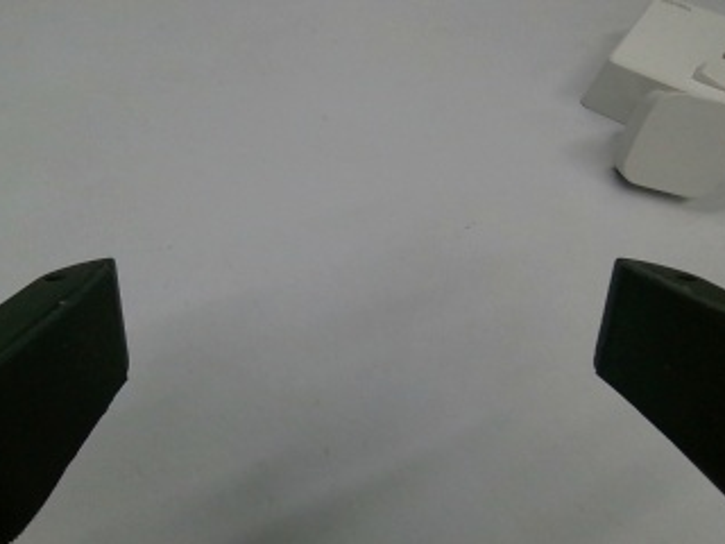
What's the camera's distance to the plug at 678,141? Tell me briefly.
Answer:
The camera is separated from the plug at 678,141 by 19.5 centimetres.
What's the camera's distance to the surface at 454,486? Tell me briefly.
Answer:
The camera is separated from the surface at 454,486 by 12.8 centimetres.
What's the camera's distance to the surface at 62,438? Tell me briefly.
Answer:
The camera is separated from the surface at 62,438 by 6.9 centimetres.
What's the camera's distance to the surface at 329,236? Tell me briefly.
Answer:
The camera is separated from the surface at 329,236 by 17.1 centimetres.
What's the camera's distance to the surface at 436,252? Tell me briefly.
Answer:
The camera is separated from the surface at 436,252 by 17.4 centimetres.
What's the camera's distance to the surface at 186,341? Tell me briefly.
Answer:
The camera is separated from the surface at 186,341 by 14.0 centimetres.
